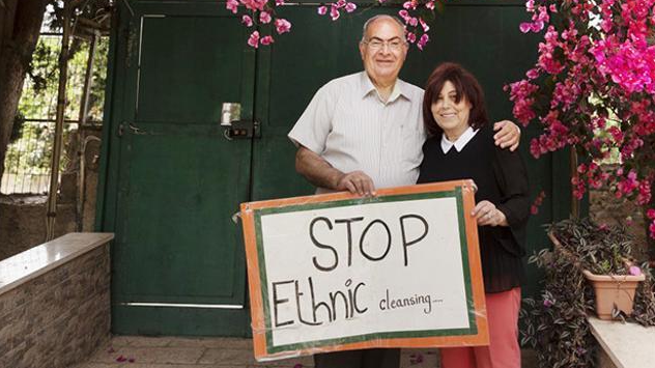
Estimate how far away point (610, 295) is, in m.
2.270
